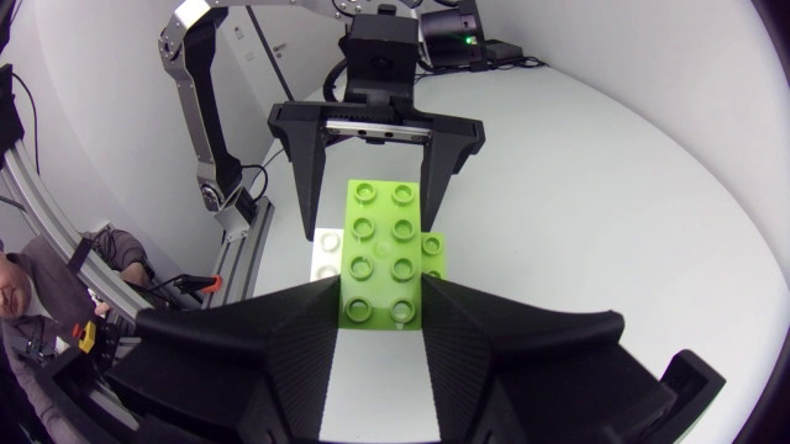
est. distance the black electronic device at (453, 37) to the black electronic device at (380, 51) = 8.8cm
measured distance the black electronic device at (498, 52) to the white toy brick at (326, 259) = 98.0cm
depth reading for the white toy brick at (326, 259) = 12.8cm
